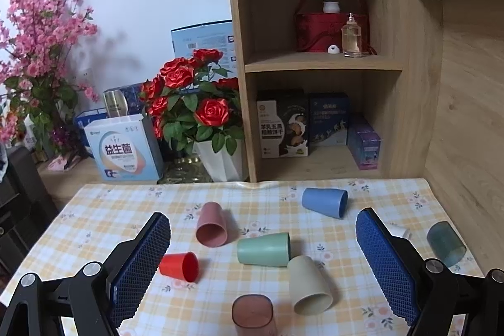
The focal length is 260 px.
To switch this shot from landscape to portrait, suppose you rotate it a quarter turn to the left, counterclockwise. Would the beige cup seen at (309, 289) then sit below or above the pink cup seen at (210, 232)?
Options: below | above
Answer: above
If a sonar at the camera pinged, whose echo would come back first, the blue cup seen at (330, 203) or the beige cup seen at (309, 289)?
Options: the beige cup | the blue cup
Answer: the beige cup
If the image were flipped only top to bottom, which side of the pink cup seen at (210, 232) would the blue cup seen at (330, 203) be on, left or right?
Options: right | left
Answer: right
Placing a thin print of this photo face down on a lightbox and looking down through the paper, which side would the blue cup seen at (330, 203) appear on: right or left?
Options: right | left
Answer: left
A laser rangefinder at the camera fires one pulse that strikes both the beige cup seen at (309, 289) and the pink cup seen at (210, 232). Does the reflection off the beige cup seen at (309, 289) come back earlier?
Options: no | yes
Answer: yes
